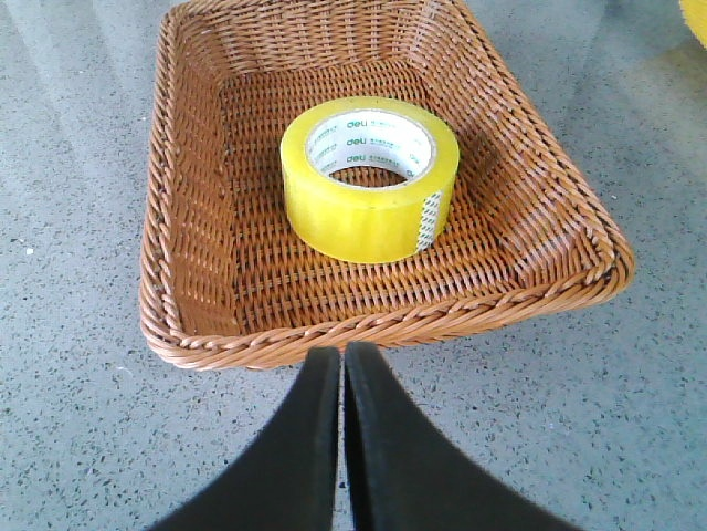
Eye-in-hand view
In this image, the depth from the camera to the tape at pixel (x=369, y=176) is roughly 0.393 meters.
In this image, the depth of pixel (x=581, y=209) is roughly 0.296 meters.
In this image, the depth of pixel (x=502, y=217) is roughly 0.348 meters.
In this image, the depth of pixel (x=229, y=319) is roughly 0.299 meters.
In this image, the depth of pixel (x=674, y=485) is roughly 0.264 meters.
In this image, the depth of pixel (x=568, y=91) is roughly 0.479 meters.
